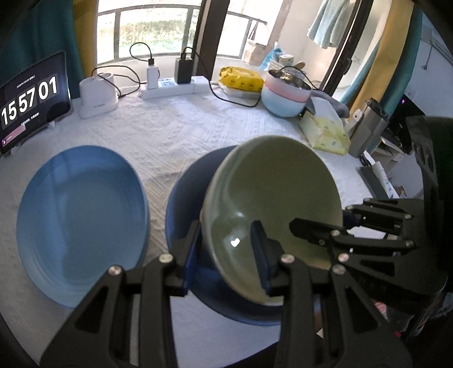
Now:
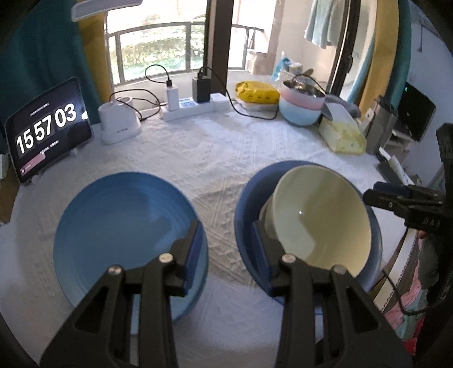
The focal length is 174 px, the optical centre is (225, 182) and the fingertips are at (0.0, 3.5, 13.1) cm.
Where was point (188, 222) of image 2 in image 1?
[138, 201]
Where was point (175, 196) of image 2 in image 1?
[128, 172]
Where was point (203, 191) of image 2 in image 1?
[162, 171]
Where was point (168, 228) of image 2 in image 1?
[120, 206]
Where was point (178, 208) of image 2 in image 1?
[129, 185]
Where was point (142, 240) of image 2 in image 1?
[95, 215]
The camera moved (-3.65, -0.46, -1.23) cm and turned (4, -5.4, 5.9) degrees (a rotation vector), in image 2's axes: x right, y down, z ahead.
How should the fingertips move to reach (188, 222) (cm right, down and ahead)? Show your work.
In image 1: (138, 201)
Lens distortion: too large to triangulate
Depth by eye ≈ 19.2 cm
Right of the camera = (x - centre x) · depth / focal length = (188 - 225) · 19.2 / 174 = -4.1 cm
Down from the camera = (y - centre y) · depth / focal length = (222 - 182) · 19.2 / 174 = 4.4 cm
From the fingertips = (right, down, depth) - fingertips = (-4.1, 4.4, 19.2) - (0.0, 3.5, 13.1) = (-4.1, 0.9, 6.1) cm
Would closing now pinch that exact spot? no
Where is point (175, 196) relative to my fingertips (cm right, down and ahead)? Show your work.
In image 1: (128, 172)
Lens distortion: too large to triangulate
Depth by eye ≈ 20.2 cm
Right of the camera = (x - centre x) · depth / focal length = (175 - 225) · 20.2 / 174 = -5.8 cm
Down from the camera = (y - centre y) · depth / focal length = (196 - 182) · 20.2 / 174 = 1.6 cm
From the fingertips = (right, down, depth) - fingertips = (-5.8, 1.6, 20.2) - (0.0, 3.5, 13.1) = (-5.8, -1.9, 7.1) cm
Would closing now pinch that exact spot? no
